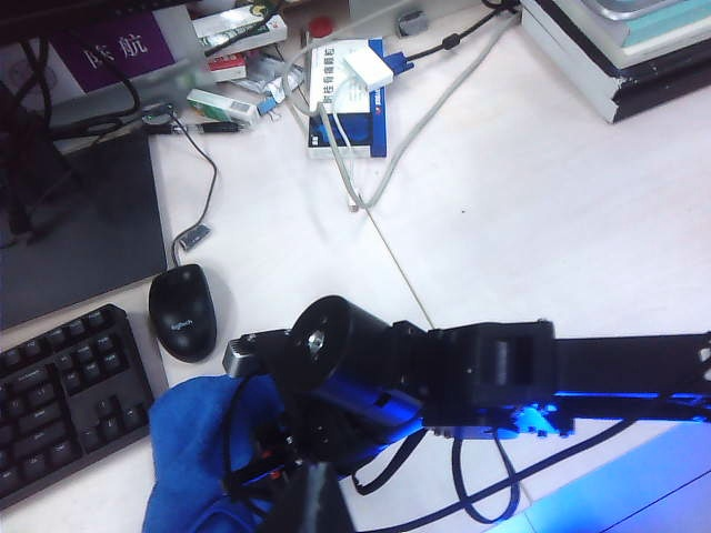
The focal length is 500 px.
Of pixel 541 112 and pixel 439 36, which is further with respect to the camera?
pixel 439 36

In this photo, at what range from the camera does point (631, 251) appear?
55.0 cm

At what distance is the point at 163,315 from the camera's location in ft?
1.67

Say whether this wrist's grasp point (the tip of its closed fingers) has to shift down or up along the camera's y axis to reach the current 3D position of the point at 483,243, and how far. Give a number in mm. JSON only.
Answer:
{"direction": "up", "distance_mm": 65}

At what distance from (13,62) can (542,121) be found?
1.979 feet

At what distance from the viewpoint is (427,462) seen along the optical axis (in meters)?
0.46

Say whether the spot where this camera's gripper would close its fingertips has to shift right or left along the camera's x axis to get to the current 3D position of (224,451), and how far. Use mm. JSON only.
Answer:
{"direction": "left", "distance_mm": 87}

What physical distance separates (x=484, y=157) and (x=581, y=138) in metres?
0.12

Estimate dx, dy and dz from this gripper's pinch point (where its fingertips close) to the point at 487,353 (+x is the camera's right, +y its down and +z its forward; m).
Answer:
(0.080, 0.012, 0.196)

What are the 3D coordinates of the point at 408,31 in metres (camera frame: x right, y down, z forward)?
(0.061, -0.337, 0.722)

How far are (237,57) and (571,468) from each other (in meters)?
0.63

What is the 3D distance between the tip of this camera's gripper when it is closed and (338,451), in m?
0.27

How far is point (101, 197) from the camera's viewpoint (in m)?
0.61

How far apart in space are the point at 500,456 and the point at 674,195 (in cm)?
36.4

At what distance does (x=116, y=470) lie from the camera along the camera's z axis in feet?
1.56

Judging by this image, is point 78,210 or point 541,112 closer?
point 78,210

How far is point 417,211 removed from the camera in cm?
59.1

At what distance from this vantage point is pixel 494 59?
0.70 meters

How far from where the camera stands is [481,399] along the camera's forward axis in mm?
280

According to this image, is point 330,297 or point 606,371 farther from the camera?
point 330,297

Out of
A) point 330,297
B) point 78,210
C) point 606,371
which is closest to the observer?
point 606,371

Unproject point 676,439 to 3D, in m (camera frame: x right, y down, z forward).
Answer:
(0.716, 0.395, 1.166)

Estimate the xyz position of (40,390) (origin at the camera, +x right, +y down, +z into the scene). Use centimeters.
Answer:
(-30.4, 11.5, 47.4)

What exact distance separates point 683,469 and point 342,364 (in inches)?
47.08

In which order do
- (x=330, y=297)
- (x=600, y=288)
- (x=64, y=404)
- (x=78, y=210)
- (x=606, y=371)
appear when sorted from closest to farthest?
(x=606, y=371) → (x=330, y=297) → (x=64, y=404) → (x=600, y=288) → (x=78, y=210)

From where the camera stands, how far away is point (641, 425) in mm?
464

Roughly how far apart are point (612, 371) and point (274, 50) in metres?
0.64
